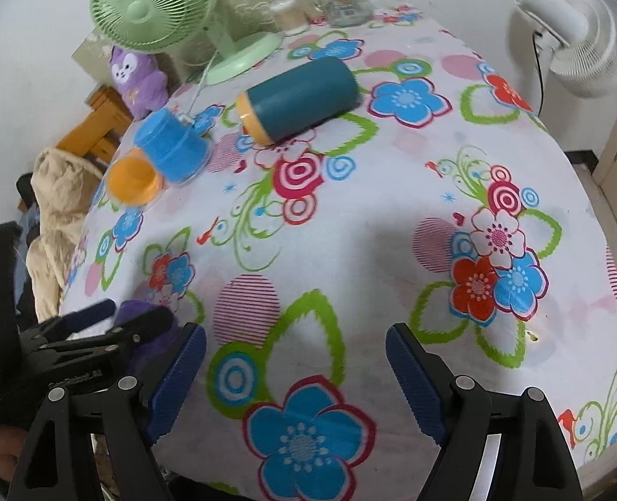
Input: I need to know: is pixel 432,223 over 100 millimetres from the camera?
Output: Yes
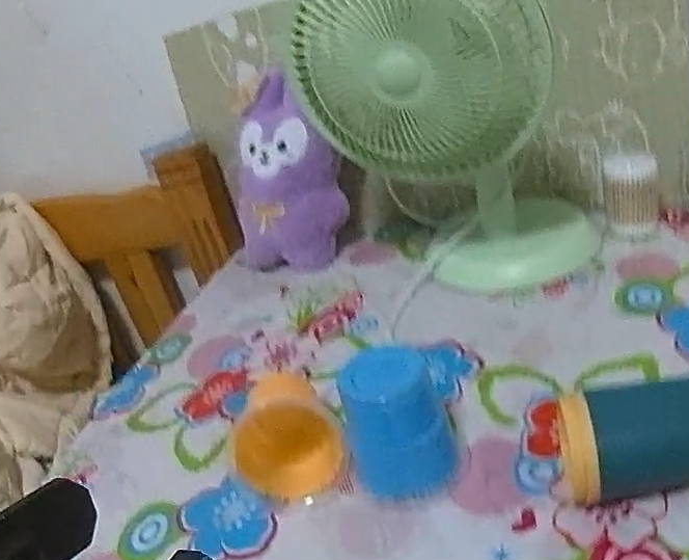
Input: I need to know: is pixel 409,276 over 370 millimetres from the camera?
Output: Yes
